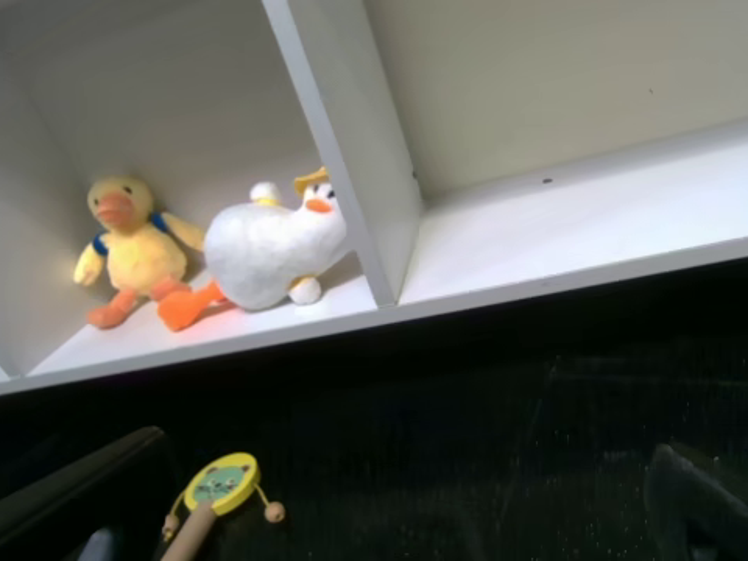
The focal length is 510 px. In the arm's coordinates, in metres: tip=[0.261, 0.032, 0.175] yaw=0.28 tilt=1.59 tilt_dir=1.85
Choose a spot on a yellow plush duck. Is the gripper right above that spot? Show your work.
Yellow plush duck: pixel (147, 262)
Going straight down, the gripper lands: below the picture
Offset right in the picture ≈ -0.266 m
Offset up in the picture ≈ 0.325 m
Picture right, in the arm's axes = (cos(yaw), sin(yaw)) = (cos(0.28), sin(0.28)) = (0.961, 0.276)
Picture up, in the arm's axes = (-sin(yaw), cos(yaw)) = (-0.276, 0.961)
Move = offset right × picture right + offset up × picture up = -0.266 × (0.961, 0.276) + 0.325 × (-0.276, 0.961) = (-0.345, 0.239) m
Goal = tip + move = (0.261, 0.032) + (-0.345, 0.239) = (-0.084, 0.271) m
Length of the move = √((-0.345)² + 0.239²) = 0.420 m
Lined up (within 0.02 m)? 0.420 ≥ 0.02, so no
